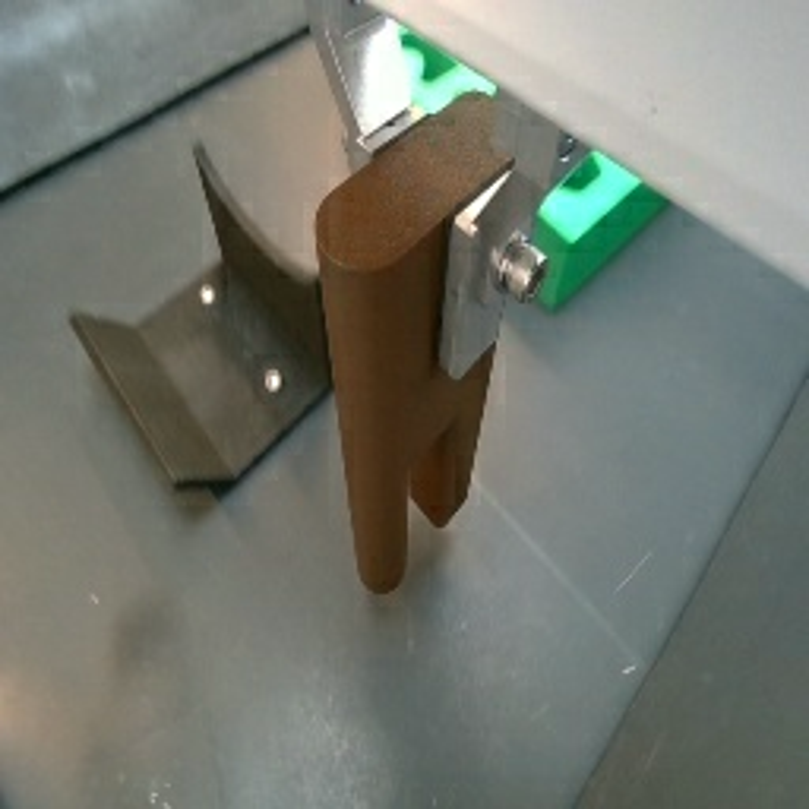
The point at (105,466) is 0.000 m above the table.
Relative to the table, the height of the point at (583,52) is 0.217 m.
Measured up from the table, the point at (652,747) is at 0.021 m.
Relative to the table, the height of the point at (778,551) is 0.028 m.
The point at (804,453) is 0.021 m above the table.
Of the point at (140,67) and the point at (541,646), the point at (140,67) is higher.
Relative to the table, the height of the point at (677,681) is 0.018 m.
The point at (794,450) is 0.017 m above the table.
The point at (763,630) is 0.034 m above the table.
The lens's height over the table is 0.254 m.
